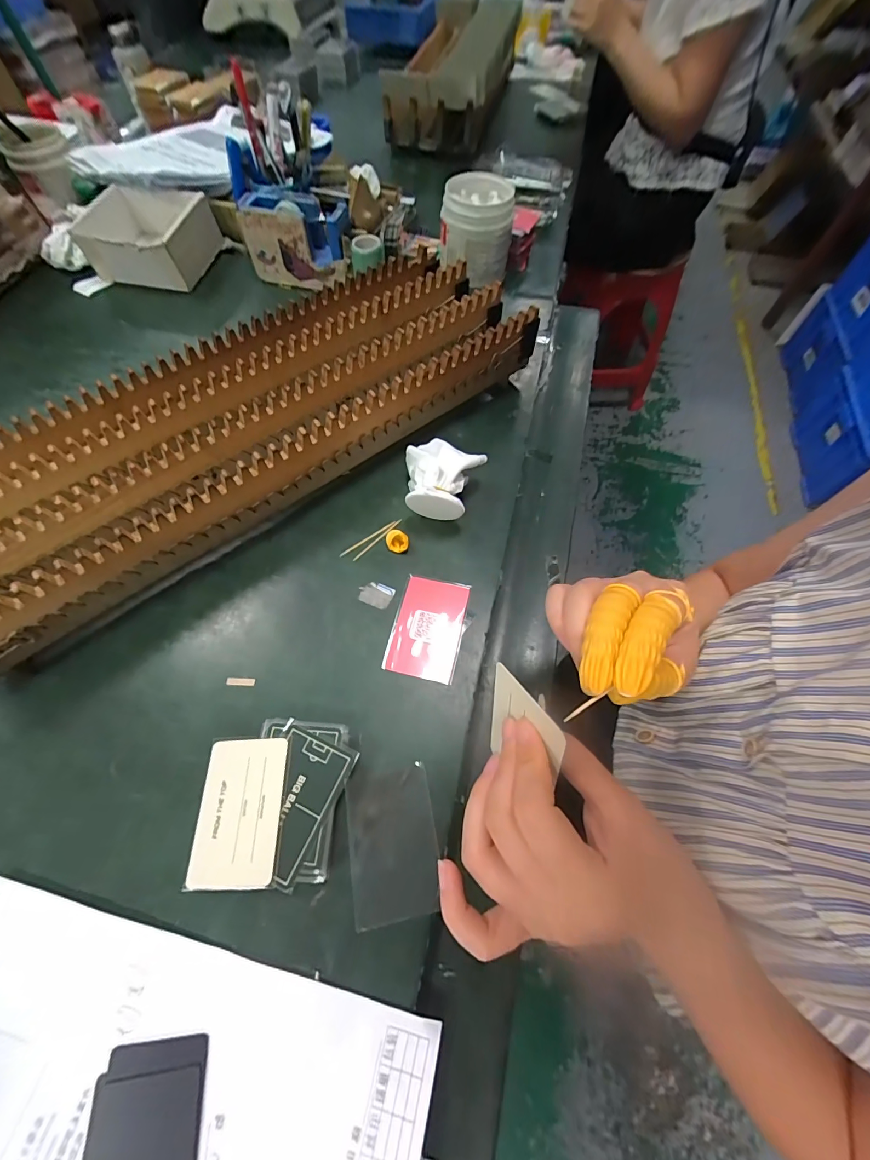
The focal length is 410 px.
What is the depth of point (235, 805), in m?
0.265
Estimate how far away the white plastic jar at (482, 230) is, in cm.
56.1
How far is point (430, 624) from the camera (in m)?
0.341
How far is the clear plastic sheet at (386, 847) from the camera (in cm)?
27.3
